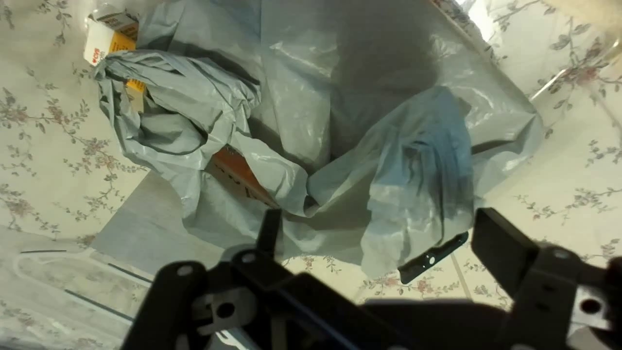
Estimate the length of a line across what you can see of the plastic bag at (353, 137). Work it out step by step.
True size ≈ 33.4 cm
Endpoints: (117, 137), (541, 138)
Apparent size = sqrt((541 - 117)^2 + (138 - 137)^2) = 424 px
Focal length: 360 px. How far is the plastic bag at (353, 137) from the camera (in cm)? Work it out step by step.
Depth = focal length * true size / apparent size = 360 * 33.4 / 424 = 28.4 cm
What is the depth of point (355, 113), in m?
0.272
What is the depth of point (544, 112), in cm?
37.1
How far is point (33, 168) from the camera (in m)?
0.505
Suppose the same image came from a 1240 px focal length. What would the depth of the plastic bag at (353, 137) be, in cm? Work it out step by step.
Depth = focal length * true size / apparent size = 1240 * 33.4 / 424 = 97.7 cm
